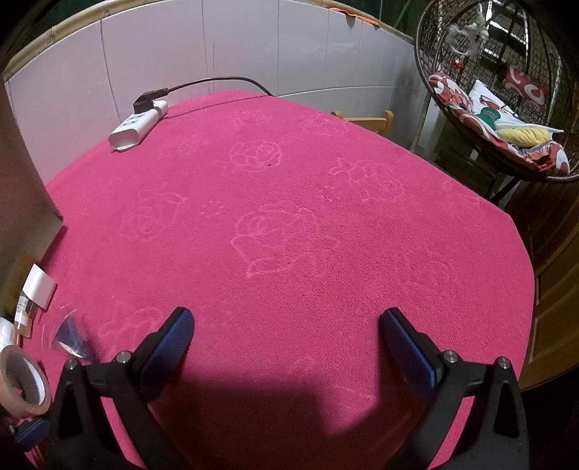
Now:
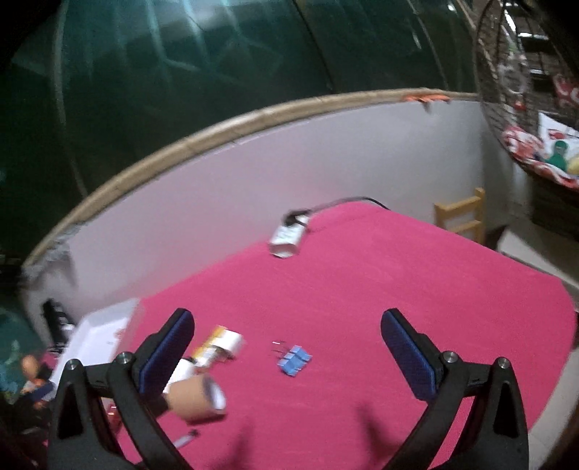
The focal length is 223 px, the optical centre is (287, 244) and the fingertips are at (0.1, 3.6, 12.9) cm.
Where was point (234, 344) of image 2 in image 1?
[36, 288]
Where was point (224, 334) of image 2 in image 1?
[29, 274]
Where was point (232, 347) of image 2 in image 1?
[34, 293]
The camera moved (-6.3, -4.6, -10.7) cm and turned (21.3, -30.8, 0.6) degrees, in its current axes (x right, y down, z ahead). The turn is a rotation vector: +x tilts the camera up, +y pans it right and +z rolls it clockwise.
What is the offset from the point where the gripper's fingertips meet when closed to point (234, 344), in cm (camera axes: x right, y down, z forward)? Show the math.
Match in image 1: (36, 288)
Lens distortion: too large to triangulate
Depth by eye ≈ 26.0 cm
Right of the camera ≈ -6.8 cm
Down from the camera ≈ 12.9 cm
From the fingertips = (right, down, depth) - fingertips = (-6.8, 12.9, 26.0) - (0.1, 3.6, 12.9) = (-6.9, 9.3, 13.1) cm
Between the fingers? no
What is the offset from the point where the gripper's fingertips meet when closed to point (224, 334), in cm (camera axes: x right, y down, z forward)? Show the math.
Match in image 1: (29, 274)
Lens distortion: too large to triangulate
Depth by eye ≈ 27.7 cm
Right of the camera ≈ -8.5 cm
Down from the camera ≈ 12.3 cm
From the fingertips = (right, down, depth) - fingertips = (-8.5, 12.3, 27.7) - (0.1, 3.6, 12.9) = (-8.6, 8.7, 14.8) cm
Between the fingers? no
